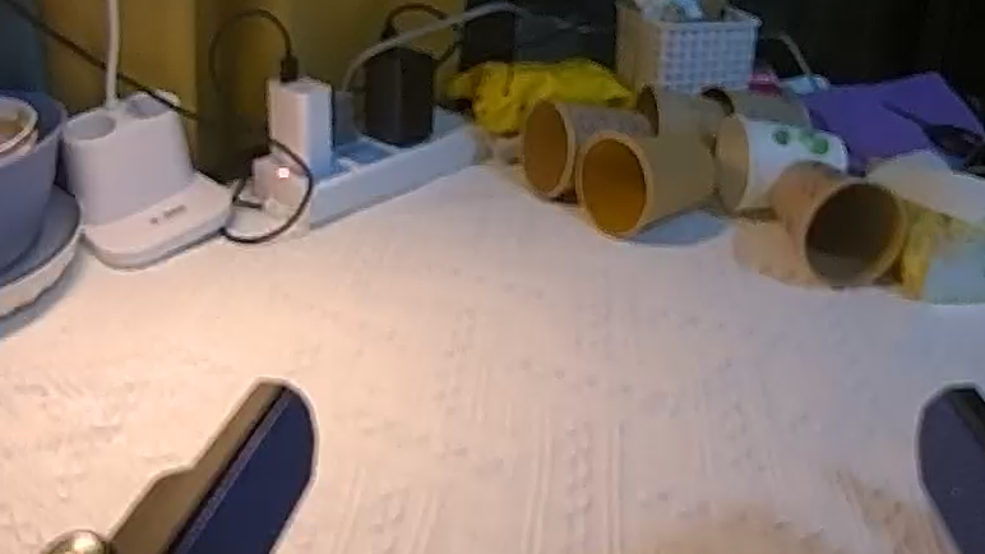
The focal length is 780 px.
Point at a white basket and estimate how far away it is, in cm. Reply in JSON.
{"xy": [690, 56], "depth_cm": 63.7}
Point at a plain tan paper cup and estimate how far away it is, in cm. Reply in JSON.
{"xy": [633, 178], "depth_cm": 53.9}
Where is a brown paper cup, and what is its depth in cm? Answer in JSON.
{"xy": [555, 132], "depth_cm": 57.0}
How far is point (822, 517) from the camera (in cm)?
30.2
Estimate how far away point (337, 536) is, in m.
0.267
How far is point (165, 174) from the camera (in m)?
0.461
